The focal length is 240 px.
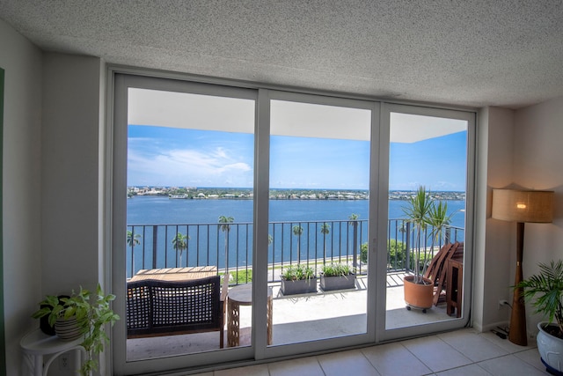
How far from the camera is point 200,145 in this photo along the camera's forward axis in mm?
2066

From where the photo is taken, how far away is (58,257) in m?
1.67

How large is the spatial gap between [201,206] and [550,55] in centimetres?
273

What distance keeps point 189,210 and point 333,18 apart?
5.67ft

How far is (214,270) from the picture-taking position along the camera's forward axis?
2.15 meters

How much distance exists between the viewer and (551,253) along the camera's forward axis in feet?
7.88

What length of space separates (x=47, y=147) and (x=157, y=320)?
5.04 feet

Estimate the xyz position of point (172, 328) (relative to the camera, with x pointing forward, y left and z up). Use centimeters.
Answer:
(204, 92, -119)

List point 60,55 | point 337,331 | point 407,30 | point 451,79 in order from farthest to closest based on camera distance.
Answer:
1. point 337,331
2. point 451,79
3. point 60,55
4. point 407,30

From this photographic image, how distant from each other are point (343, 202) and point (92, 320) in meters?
2.15

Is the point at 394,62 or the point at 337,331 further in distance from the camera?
the point at 337,331

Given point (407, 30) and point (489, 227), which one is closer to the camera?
point (407, 30)

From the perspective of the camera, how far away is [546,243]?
2.44m

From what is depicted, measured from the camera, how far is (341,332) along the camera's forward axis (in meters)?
2.40

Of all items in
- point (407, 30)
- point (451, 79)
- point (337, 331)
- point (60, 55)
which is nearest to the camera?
point (407, 30)

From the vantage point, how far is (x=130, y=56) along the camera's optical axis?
1.71 metres

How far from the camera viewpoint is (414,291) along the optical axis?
2711mm

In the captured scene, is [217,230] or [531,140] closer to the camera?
[217,230]

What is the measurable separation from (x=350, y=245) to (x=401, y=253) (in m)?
0.65

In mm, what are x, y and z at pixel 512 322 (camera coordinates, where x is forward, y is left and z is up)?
(2459, -2367, -1380)

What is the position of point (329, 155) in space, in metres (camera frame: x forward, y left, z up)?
(2.30, -0.46, 0.31)

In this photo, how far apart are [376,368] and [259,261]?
4.48ft

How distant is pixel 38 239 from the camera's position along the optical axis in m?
1.62
